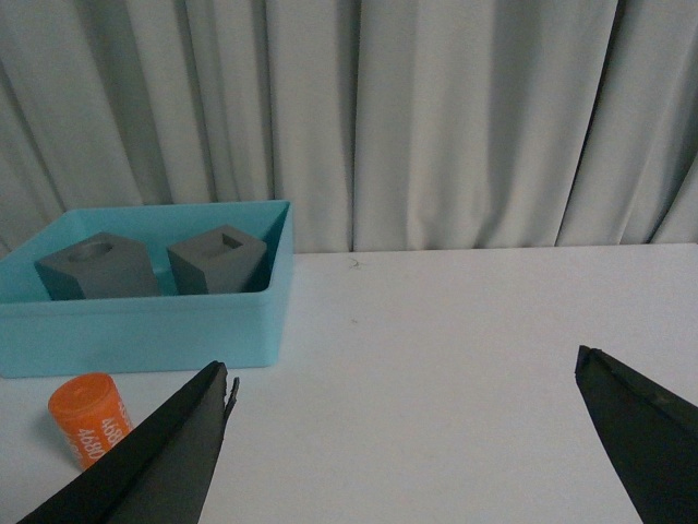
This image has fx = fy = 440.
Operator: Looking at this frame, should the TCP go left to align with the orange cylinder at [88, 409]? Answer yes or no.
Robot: yes
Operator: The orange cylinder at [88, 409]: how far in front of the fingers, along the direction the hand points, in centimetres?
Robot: 15.3 cm
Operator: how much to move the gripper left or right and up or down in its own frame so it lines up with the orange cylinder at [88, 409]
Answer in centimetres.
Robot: left 20.7 cm and down 18.8 cm
